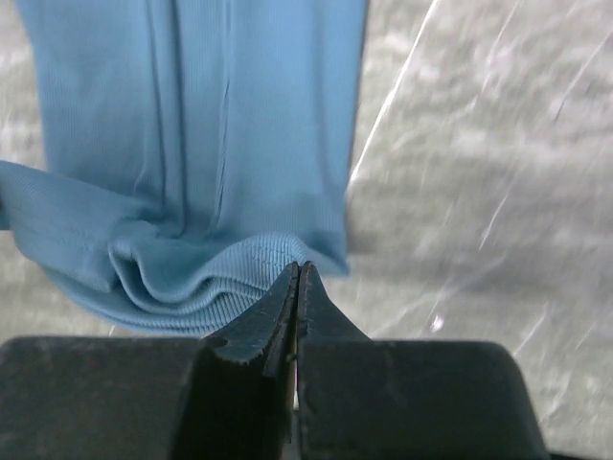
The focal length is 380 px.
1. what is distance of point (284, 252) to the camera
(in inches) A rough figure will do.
6 in
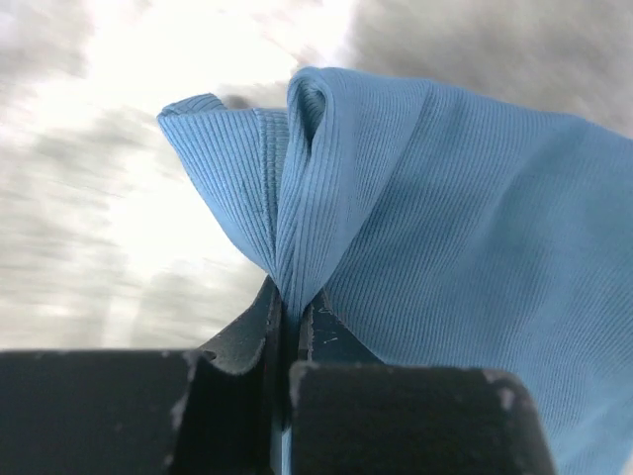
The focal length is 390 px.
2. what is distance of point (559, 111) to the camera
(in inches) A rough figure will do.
6 in
